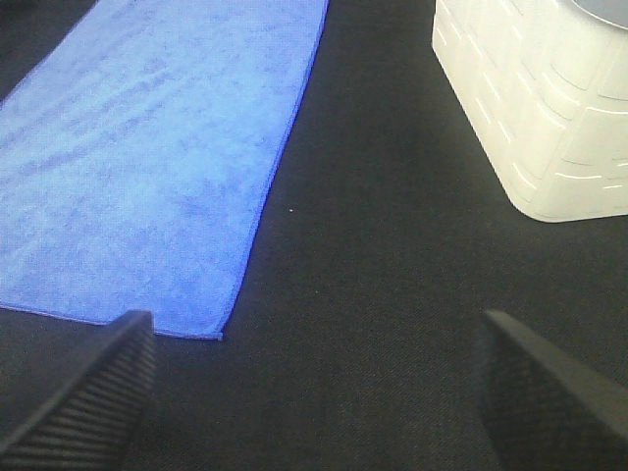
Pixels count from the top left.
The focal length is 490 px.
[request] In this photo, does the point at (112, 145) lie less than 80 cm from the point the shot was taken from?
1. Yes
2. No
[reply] 1
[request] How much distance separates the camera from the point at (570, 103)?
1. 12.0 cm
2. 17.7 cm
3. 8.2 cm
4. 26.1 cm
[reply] 4
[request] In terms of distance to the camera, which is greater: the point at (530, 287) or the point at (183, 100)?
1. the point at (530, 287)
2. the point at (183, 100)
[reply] 2
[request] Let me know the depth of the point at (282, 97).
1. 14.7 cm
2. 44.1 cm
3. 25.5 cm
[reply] 2
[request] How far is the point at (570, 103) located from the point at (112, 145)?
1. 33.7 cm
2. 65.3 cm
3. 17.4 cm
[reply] 1
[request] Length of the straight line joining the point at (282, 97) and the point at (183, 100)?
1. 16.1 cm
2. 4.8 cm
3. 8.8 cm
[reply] 3
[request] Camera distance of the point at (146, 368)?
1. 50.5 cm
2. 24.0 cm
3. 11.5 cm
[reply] 3
